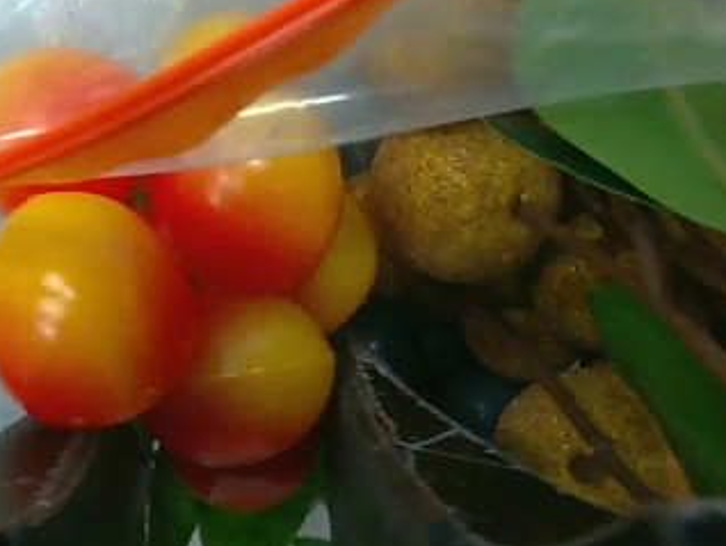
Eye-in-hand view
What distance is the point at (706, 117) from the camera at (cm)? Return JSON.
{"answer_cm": 11.5}
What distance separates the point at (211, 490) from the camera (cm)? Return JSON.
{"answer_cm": 11.9}
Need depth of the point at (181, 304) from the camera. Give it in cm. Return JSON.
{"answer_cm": 10.3}
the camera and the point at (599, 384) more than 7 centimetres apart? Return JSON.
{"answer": true}
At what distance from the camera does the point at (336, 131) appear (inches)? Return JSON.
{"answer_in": 4.4}
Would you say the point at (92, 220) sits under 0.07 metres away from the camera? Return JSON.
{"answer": false}
